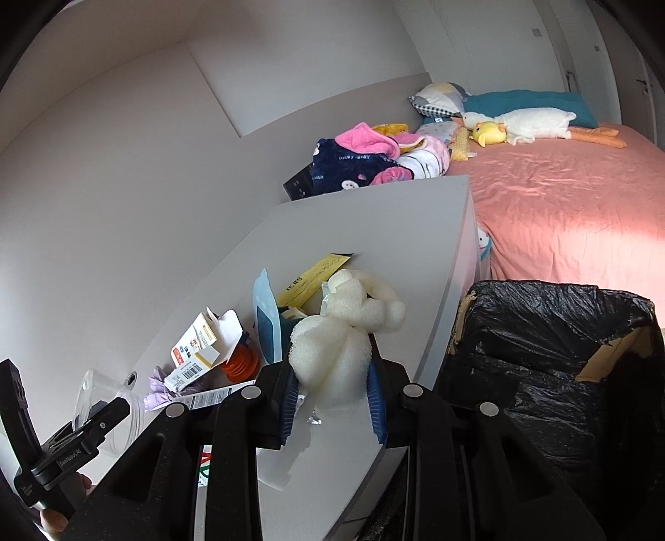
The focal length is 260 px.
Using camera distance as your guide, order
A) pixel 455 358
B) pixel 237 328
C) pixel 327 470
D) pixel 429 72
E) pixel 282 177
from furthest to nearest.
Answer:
pixel 429 72, pixel 282 177, pixel 455 358, pixel 237 328, pixel 327 470

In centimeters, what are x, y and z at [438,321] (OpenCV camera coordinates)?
(9.8, 3.8, 22.1)

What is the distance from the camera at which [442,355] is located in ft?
0.85

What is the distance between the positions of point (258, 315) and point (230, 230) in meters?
0.40

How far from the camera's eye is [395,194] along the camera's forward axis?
0.42 metres

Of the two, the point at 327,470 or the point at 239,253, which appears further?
the point at 239,253

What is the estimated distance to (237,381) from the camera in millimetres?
249

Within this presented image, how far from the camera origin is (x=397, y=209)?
382 mm

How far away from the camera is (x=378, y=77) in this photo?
1090 millimetres

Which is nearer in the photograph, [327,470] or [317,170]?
[327,470]

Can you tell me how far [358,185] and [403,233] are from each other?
363 mm

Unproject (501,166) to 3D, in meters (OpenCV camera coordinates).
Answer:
(0.743, -0.501, 0.867)

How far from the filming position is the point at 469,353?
0.34m

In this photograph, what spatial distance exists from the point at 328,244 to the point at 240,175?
0.36m

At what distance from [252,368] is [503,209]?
0.83 meters

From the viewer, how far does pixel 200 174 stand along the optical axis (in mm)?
496

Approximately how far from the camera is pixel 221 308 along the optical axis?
39.8 cm
